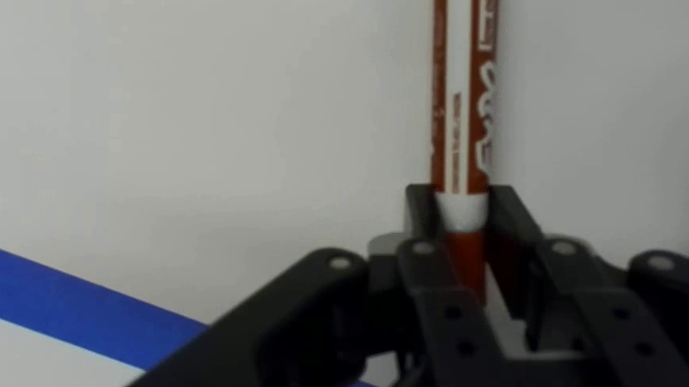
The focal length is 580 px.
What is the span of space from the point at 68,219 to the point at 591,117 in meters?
0.161

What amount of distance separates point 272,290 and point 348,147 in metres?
0.070

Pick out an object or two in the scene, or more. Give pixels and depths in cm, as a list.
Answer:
- marker (465, 70): 15.1 cm

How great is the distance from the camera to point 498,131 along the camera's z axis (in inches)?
6.69

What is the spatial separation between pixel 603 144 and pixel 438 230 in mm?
62

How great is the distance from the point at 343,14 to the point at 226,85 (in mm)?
40

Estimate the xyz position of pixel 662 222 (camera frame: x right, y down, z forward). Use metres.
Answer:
(0.097, 0.009, 0.176)

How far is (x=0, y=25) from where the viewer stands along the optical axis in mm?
167

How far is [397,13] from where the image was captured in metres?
0.162

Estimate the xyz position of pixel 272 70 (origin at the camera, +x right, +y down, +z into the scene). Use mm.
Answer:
(-21, -36, 167)

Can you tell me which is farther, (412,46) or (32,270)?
(32,270)

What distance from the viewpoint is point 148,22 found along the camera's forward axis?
0.541 ft

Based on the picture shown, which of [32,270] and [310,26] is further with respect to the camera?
[32,270]

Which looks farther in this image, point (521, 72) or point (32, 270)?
point (32, 270)

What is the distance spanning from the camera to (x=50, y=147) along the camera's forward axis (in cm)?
17.6

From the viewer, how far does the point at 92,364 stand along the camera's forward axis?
19.5 centimetres

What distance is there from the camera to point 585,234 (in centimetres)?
17.8

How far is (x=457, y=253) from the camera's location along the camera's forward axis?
0.161 m
